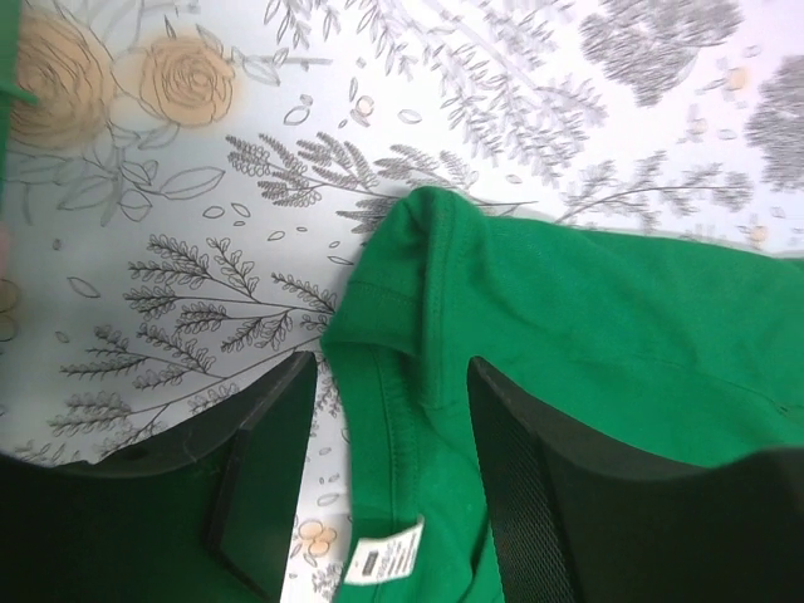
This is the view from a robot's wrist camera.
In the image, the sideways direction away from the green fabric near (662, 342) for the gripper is left.
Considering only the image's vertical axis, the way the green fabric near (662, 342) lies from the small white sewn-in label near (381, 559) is up.
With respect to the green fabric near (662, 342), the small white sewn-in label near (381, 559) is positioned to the left in the frame.
